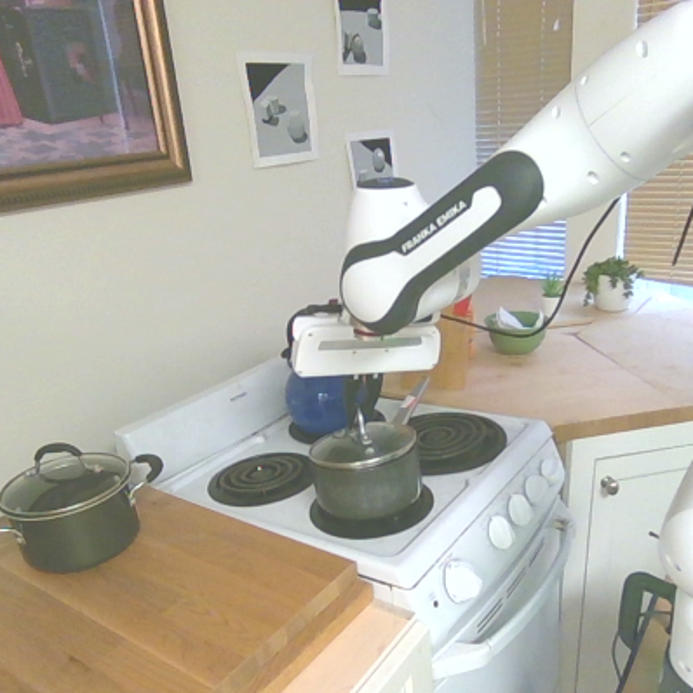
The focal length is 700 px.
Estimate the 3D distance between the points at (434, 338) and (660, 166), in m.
0.385
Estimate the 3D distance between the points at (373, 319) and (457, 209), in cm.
14.6
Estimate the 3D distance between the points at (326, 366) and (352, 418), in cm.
10.2
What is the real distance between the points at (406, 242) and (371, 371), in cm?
27.9
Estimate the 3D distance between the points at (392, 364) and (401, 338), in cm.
3.9
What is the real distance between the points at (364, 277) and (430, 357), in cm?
25.5
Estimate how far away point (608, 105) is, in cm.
56.0
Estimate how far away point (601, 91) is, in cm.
56.3
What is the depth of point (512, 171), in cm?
60.5
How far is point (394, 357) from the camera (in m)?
0.932
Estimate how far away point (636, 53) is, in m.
0.542
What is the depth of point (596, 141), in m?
0.581
